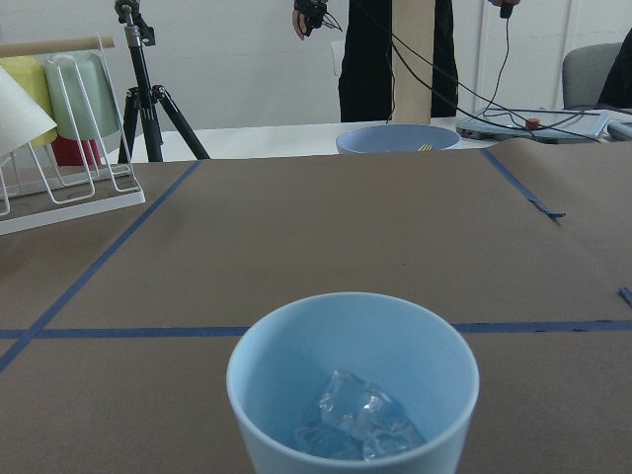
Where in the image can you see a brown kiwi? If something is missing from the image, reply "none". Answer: none
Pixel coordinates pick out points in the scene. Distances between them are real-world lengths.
Distance between pixel (247, 382) and pixel (249, 70) please
A rough figure will do. Answer: about 242 cm
Estimate depth: pixel (342, 359). A rough figure will do. Answer: about 18 cm
